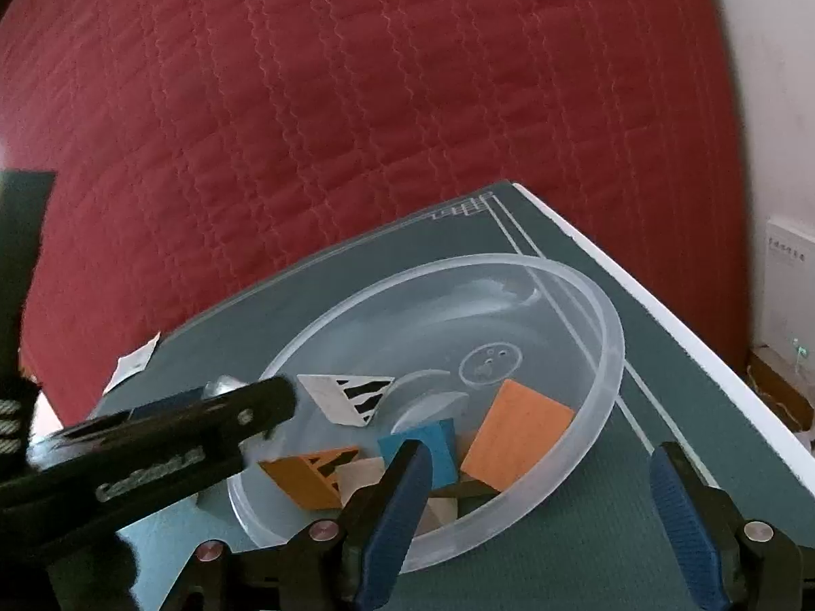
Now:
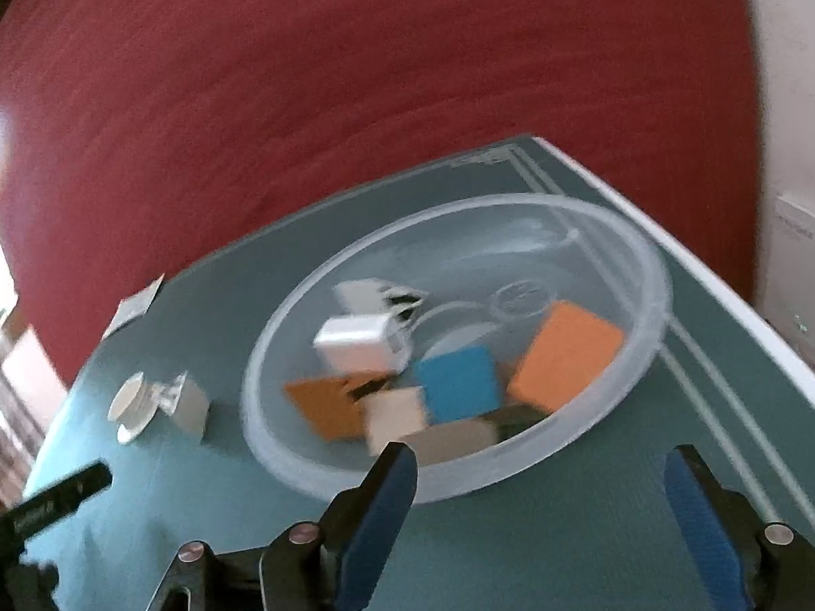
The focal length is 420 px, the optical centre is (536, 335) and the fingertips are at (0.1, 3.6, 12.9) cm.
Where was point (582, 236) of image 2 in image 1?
[548, 293]
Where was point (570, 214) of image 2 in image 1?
[535, 272]
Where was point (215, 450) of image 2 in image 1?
[207, 513]
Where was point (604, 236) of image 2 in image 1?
[569, 292]
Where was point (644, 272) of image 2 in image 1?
[602, 330]
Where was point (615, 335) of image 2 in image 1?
[562, 411]
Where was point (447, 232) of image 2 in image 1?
[420, 294]
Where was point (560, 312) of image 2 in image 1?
[509, 391]
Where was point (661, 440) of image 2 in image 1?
[623, 500]
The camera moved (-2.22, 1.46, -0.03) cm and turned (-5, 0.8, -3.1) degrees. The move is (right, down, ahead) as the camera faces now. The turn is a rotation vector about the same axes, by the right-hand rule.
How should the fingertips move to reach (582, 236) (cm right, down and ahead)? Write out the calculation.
Match in image 1: (548, 293)
Lens distortion: small
Without the rotation = (548, 293) rotated by (5, -0.8, 3.1) degrees = (546, 256)
Shift in x = 546 - 582 = -36 px
Pixels from centre = 546 - 536 = 10 px
Depth = (focal length * move right - pixels from centre * move ahead) / shift = (420 * (-2.22) - 10 * (-0.03)) / (-36) = (-932.4 - (-0.3)) / (-36) = -932.1 / (-36) = 25.9 cm
Right of the camera = (x - centre x) * depth / focal length = (582 - 536) * 25.9 / 420 = 2.8 cm
Down from the camera = (y - centre y) * depth / focal length = (236 - 335) * 25.9 / 420 = -6.1 cm
Offset = (right, down, depth) - fingertips = (2.8, -6.1, 25.9) - (0.1, 3.6, 12.9) = (2.7, -9.7, 13.0) cm
Between the fingers? no
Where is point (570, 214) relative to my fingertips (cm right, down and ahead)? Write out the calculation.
Match in image 1: (535, 272)
Lens distortion: small
Without the rotation = (535, 272) rotated by (5, -0.8, 3.1) degrees = (534, 234)
Shift in x = 534 - 570 = -36 px
Pixels from centre = 534 - 536 = -2 px
Depth = (focal length * move right - pixels from centre * move ahead) / shift = (420 * (-2.22) - (-2) * (-0.03)) / (-36) = (-932.4 - 0.06) / (-36) = -932.46 / (-36) = 25.9 cm
Right of the camera ≈ 2.2 cm
Down from the camera ≈ -7.7 cm
Offset = (right, down, depth) - fingertips = (2.2, -7.7, 25.9) - (0.1, 3.6, 12.9) = (2.1, -11.3, 13.0) cm
Between the fingers? no
